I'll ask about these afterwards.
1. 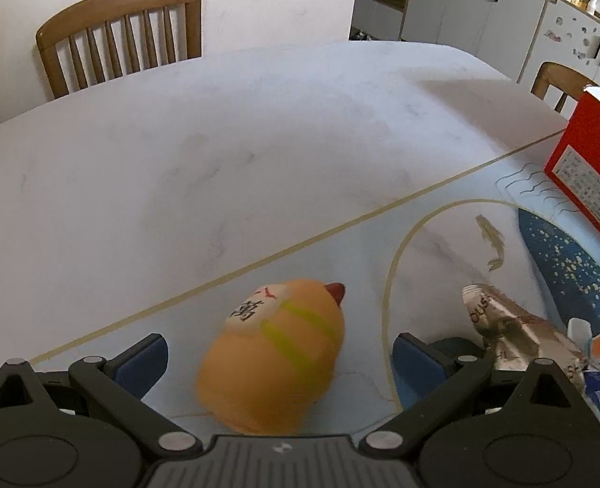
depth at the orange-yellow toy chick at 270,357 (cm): 12.1
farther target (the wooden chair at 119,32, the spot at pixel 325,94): wooden chair at 119,32
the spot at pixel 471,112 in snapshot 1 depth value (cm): 36.9
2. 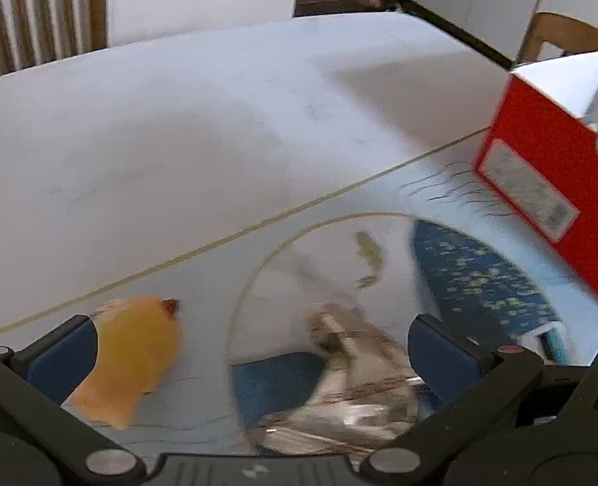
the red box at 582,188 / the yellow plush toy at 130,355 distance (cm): 34.4
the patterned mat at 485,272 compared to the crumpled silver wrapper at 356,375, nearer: crumpled silver wrapper
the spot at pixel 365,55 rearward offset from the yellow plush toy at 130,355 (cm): 33.4
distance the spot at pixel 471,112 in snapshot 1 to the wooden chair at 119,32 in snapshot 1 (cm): 88.2
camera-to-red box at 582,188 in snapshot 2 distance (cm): 33.9
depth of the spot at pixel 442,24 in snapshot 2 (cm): 234.9
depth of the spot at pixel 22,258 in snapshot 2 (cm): 29.1
